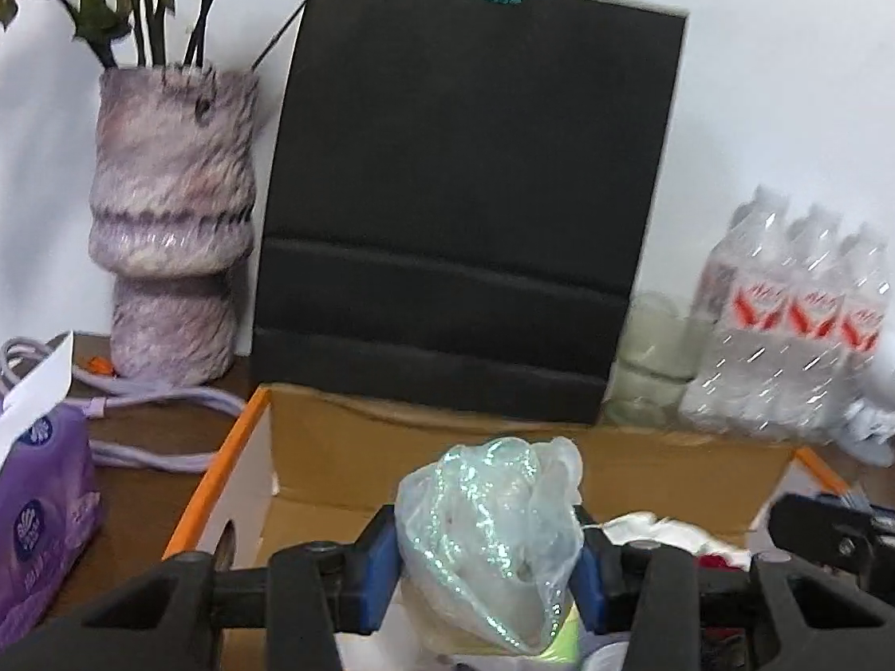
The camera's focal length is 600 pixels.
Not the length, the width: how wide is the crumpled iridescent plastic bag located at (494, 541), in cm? 4.0 centimetres
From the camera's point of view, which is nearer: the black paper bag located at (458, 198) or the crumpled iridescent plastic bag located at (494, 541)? The crumpled iridescent plastic bag
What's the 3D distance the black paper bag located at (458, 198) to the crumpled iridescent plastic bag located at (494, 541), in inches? 11.7 inches
